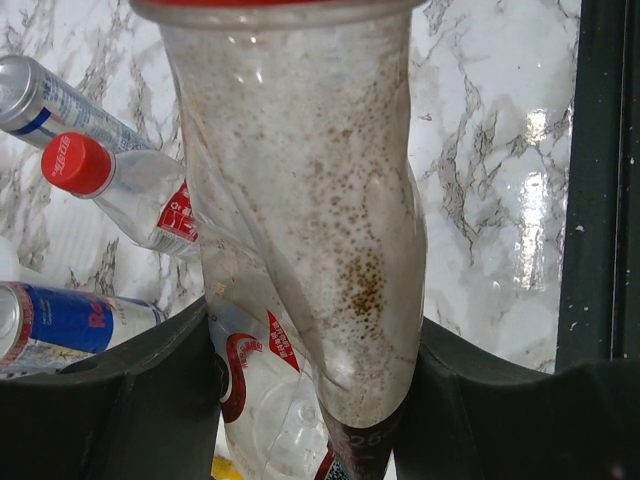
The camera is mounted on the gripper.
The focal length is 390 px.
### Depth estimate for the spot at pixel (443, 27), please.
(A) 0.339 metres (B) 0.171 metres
(A) 0.339 metres

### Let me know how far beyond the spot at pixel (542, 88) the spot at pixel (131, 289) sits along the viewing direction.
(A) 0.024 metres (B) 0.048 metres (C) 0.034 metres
(B) 0.048 metres

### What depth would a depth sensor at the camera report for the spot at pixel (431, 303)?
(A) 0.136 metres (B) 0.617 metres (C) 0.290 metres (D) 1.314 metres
(C) 0.290 metres

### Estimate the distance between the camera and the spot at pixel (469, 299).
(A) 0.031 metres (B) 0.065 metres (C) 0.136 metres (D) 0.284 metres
(D) 0.284 metres

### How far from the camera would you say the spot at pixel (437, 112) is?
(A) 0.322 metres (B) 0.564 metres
(A) 0.322 metres

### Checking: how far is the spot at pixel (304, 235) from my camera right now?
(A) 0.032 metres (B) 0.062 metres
(B) 0.062 metres

